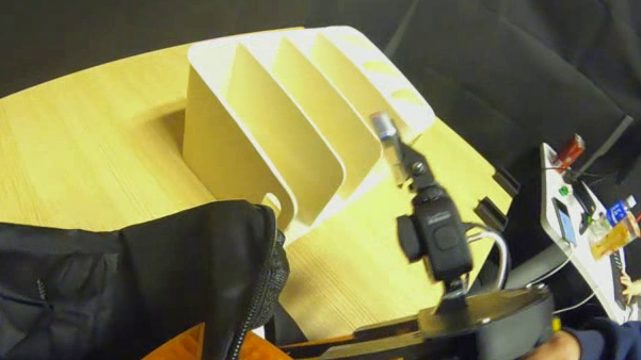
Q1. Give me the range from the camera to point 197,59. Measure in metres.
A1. About 0.379 metres

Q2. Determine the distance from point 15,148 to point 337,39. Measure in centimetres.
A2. About 57.1 centimetres

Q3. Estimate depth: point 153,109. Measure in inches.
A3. About 21.0 inches

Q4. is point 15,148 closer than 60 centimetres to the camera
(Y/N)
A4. Y

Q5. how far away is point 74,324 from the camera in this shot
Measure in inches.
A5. About 9.0 inches

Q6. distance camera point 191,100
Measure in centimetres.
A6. About 39.9 centimetres

